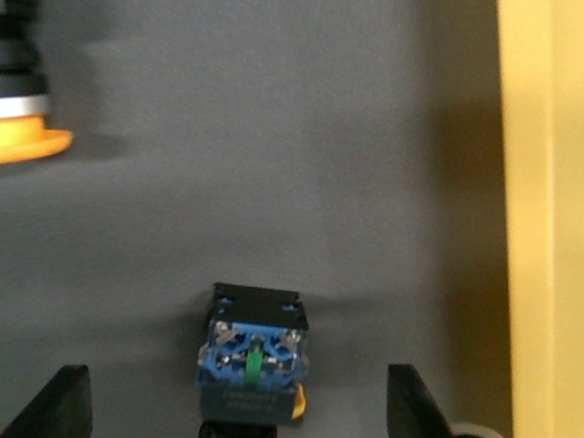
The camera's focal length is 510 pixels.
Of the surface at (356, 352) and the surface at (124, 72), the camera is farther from the surface at (356, 352).
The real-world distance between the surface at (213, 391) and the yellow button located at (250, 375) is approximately 1.4 centimeters.
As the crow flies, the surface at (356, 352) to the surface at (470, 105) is 10.4 centimeters.
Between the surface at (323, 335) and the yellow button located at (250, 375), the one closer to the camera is the yellow button located at (250, 375).
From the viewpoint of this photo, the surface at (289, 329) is 17.3 centimeters away.
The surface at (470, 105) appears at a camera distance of 17.9 centimeters.
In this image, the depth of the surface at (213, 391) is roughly 17.2 centimeters.
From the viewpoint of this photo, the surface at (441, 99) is 17.7 centimeters away.
